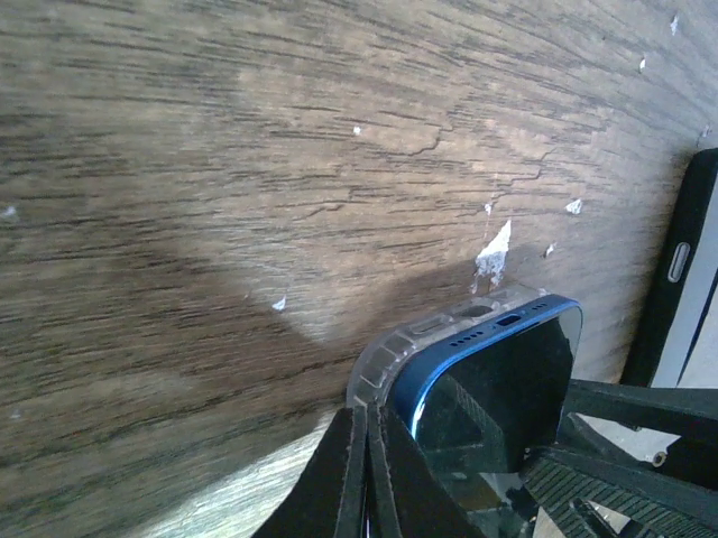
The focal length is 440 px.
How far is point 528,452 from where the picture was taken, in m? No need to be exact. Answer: Its depth is about 0.13 m.
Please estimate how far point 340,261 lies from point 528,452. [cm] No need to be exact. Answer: Best guess: 9 cm.
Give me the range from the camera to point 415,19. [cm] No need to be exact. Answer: Point 415,19 sits about 8 cm away.
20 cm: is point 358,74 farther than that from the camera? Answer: No.
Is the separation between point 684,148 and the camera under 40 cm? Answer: Yes.
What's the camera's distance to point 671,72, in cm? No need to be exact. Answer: It's 16 cm away.
